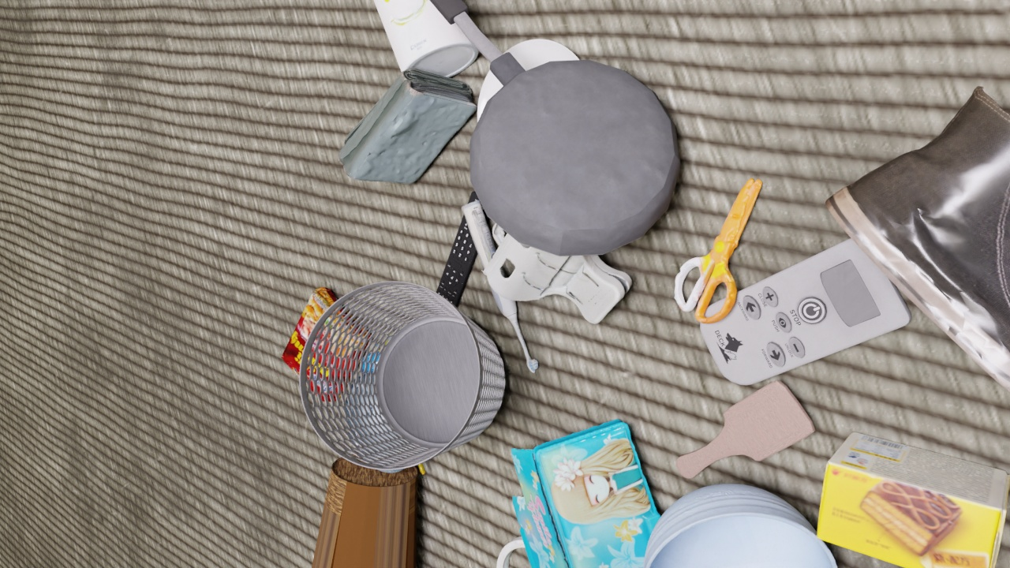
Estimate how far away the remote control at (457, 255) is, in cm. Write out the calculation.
Opposite edges: (464, 216), (437, 293)
Physical span parallel to the image plane ≈ 8.7 cm
Apparent span = √((464 - 437)² + (293 - 216)²) = 82 px
Focal length ≈ 720 px
Distance from the camera = focal length × physical span / apparent span = 720 × 8.7 / 82 = 76.4 cm
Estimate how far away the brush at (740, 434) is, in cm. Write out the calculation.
Opposite edges: (679, 475), (800, 403)
Physical span parallel to the image plane ≈ 12.0 cm
Apparent span = √((800 - 679)² + (475 - 403)²) = 141 px
Distance from the camera = focal length × physical span / apparent span = 720 × 12.0 / 141 = 61.3 cm
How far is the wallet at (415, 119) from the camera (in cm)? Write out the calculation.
Opposite edges: (451, 78), (363, 181)
Physical span parallel to the image plane ≈ 13.8 cm
Apparent span = √((451 - 363)² + (181 - 78)²) = 135 px
Distance from the camera = focal length × physical span / apparent span = 720 × 13.8 / 135 = 73.6 cm
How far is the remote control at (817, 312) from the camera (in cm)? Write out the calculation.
Opposite edges: (712, 359), (887, 278)
Physical span parallel to the image plane ≈ 15.3 cm
Apparent span = √((887 - 712)² + (359 - 278)²) = 193 px
Distance from the camera = focal length × physical span / apparent span = 720 × 15.3 / 193 = 57.1 cm
